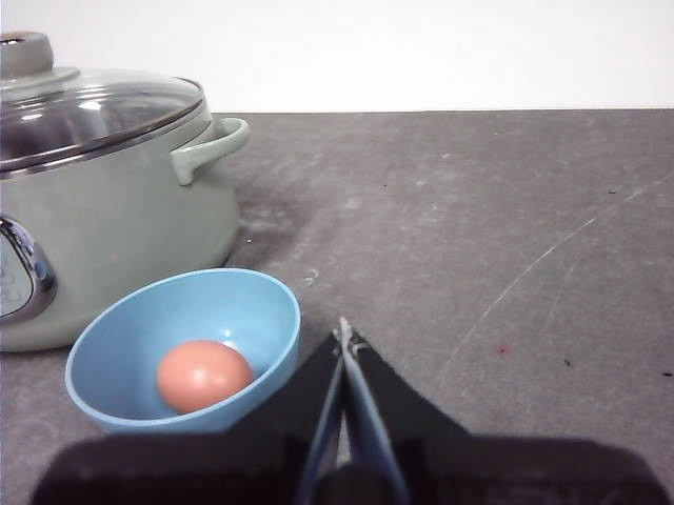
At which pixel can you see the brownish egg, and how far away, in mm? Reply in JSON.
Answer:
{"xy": [204, 375], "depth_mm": 256}

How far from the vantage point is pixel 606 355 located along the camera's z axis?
11.33 inches

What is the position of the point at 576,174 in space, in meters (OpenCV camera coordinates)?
(0.245, -0.082, 0.505)

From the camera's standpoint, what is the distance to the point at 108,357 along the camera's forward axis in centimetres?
26.7

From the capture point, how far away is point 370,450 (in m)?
0.090

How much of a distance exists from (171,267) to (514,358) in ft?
0.765

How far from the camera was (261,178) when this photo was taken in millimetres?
579

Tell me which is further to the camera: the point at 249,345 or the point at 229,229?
the point at 229,229

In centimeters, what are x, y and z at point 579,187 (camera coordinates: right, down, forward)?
(23.5, -6.4, 47.8)

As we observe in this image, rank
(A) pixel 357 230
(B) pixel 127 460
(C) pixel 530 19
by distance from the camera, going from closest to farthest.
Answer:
1. (B) pixel 127 460
2. (A) pixel 357 230
3. (C) pixel 530 19

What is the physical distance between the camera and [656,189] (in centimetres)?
45.9

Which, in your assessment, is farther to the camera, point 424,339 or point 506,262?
point 506,262

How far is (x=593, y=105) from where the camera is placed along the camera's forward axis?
687 millimetres

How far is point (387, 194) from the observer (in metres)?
0.509

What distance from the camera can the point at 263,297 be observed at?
0.296 metres

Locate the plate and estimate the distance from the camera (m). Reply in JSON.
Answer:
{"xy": [253, 304], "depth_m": 0.301}

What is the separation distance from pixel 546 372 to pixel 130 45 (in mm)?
849

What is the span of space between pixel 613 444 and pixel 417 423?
20.8 centimetres

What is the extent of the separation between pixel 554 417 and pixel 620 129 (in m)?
0.485
